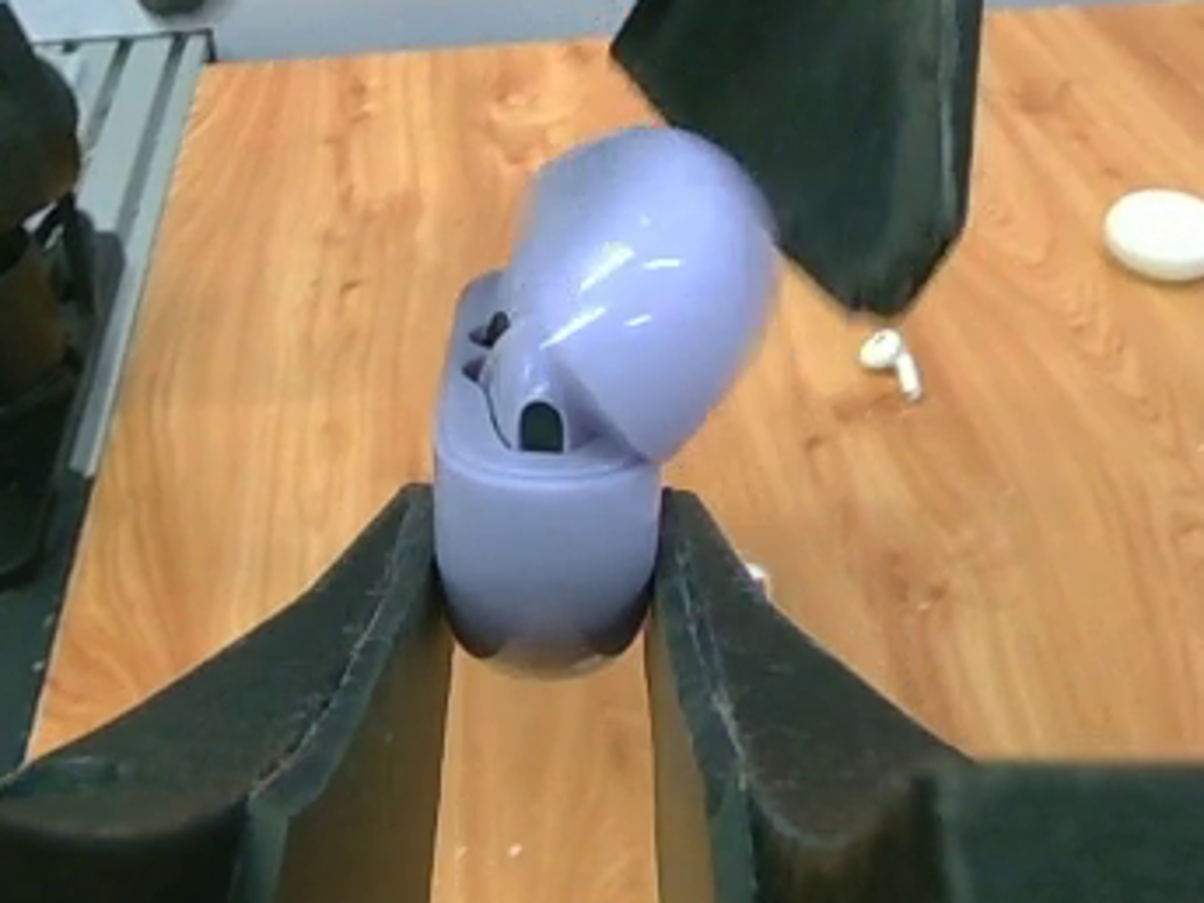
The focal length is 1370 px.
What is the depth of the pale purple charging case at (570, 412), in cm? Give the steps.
Physical span ≈ 5.0 cm
Edges: (471, 648), (687, 135)
Apparent span = √((687 − 471)² + (648 − 135)²) = 557 px
Distance from the camera = focal length × physical span ÷ apparent span = 1370 × 5.0 ÷ 557 = 12.3 cm
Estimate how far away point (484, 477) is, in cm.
11.4
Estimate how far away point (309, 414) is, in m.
0.509
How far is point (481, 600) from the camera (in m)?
0.119
